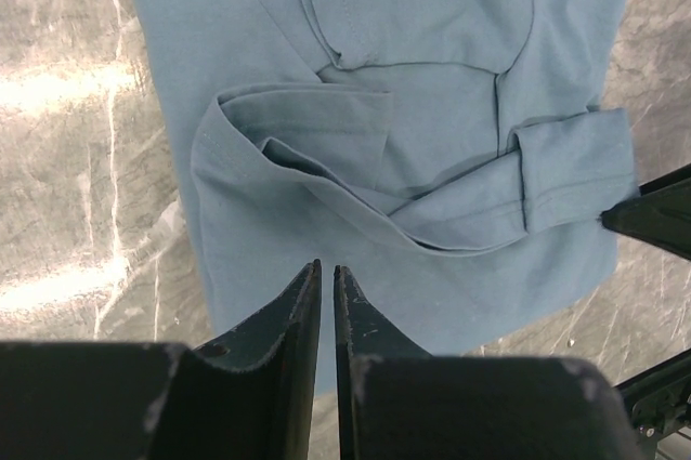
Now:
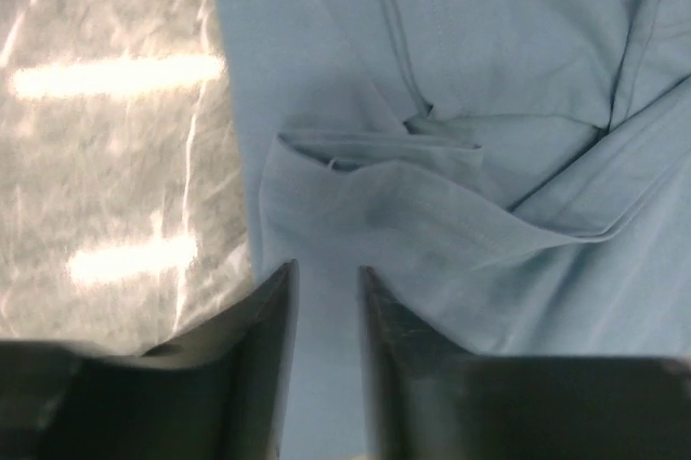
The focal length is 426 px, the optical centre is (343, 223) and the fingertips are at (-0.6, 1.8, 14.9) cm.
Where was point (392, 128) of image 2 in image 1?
[307, 77]
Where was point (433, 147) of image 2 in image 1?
[347, 92]
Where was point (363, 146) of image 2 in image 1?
[286, 95]
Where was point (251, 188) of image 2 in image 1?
[179, 145]
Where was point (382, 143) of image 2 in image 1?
[302, 90]
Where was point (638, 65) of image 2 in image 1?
[529, 13]
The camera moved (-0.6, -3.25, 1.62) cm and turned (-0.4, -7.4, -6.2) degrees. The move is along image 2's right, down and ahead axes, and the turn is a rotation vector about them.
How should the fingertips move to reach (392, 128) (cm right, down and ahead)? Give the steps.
Same point in image 1: (307, 77)
Lens distortion: small
With the camera's turn undone = (307, 77) rotated by (0.4, 7.4, 6.2) degrees = (378, 74)
Parallax in y = 74 − 128 = -54 px
Pixels from centre = 74 − 223 = -149 px
Depth = (focal length × move down − pixels from centre × move ahead) ÷ parallax = (426 × (-3.25) − (-149) × 1.62) ÷ (-54) = (-1384.5 − (-241.38)) ÷ (-54) = -1143.12 ÷ (-54) = 21.2 cm
Right of the camera = (x − centre x) × depth ÷ focal length = (392 − 343) × 21.2 ÷ 426 = 2.4 cm
Down from the camera = (y − centre y) × depth ÷ focal length = (128 − 223) × 21.2 ÷ 426 = -4.7 cm
From the fingertips = (right, down, depth) − fingertips = (2.4, -4.7, 21.2) − (-0.6, 1.8, 14.9) = (3.0, -6.5, 6.3) cm
Between the fingers? no
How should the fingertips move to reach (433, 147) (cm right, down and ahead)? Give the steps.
Same point in image 1: (347, 92)
Lens distortion: small
With the camera's turn undone = (347, 92) rotated by (0.4, 7.4, 6.2) degrees = (417, 91)
Parallax in y = 91 − 147 = -56 px
Pixels from centre = 91 − 223 = -132 px
Depth = (focal length × move down − pixels from centre × move ahead) ÷ parallax = (426 × (-3.25) − (-132) × 1.62) ÷ (-56) = (-1384.5 − (-213.84)) ÷ (-56) = -1170.66 ÷ (-56) = 20.9 cm
Right of the camera = (x − centre x) × depth ÷ focal length = (433 − 343) × 20.9 ÷ 426 = 4.4 cm
Down from the camera = (y − centre y) × depth ÷ focal length = (147 − 223) × 20.9 ÷ 426 = -3.7 cm
From the fingertips = (right, down, depth) − fingertips = (4.4, -3.7, 20.9) − (-0.6, 1.8, 14.9) = (5.0, -5.5, 6.0) cm
Between the fingers? no
